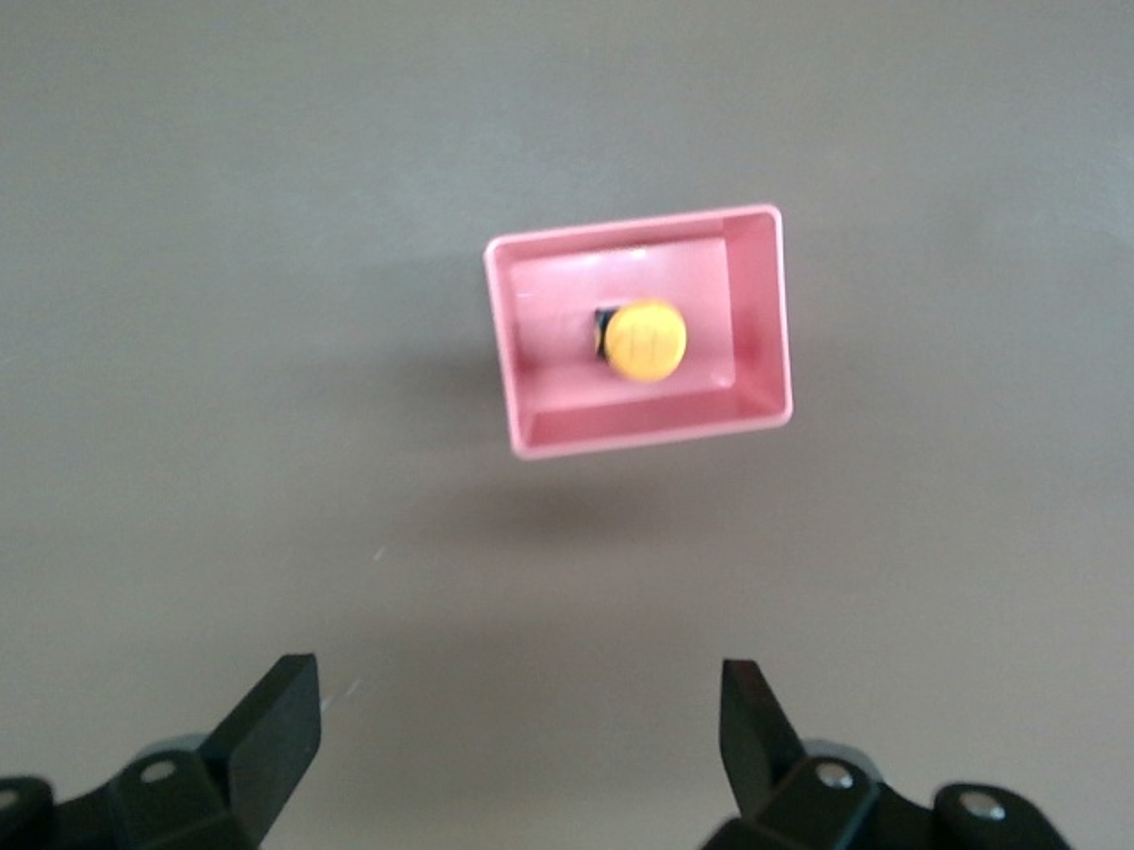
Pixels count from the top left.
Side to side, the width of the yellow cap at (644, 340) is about 4 cm.
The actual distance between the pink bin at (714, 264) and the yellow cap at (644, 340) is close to 10 cm.
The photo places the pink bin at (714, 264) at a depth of 40 cm.
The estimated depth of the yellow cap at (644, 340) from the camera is 33 cm.
